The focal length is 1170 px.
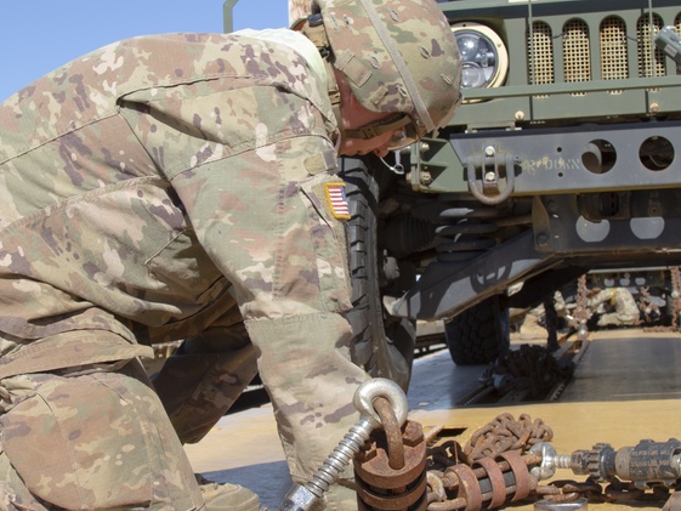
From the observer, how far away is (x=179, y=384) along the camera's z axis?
125 inches

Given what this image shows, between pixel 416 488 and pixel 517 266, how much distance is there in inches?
108

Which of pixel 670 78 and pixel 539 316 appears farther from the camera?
pixel 539 316

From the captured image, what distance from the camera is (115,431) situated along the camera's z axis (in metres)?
2.34

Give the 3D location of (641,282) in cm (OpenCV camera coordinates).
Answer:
(282, 25, 1087)

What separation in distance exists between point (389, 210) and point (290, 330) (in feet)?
8.53

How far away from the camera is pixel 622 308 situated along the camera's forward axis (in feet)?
40.1

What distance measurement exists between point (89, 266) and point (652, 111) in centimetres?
254

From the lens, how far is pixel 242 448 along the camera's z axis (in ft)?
14.3

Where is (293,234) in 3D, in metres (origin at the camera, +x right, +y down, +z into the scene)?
(-0.09, -0.04, 2.23)

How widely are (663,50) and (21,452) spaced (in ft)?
9.99

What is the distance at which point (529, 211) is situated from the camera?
4.77m

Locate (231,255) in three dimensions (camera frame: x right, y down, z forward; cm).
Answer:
(-21, 0, 222)

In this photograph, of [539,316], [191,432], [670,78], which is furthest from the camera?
[539,316]

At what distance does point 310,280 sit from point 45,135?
0.69 meters

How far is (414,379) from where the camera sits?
7.13 meters

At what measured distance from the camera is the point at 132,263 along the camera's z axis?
2.49 meters

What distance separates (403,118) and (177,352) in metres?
1.08

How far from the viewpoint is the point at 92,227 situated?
8.05ft

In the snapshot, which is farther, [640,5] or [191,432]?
[640,5]

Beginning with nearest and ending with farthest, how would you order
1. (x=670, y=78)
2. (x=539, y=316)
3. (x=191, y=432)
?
(x=191, y=432) → (x=670, y=78) → (x=539, y=316)

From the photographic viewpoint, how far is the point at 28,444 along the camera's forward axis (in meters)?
2.34

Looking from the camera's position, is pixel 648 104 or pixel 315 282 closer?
pixel 315 282
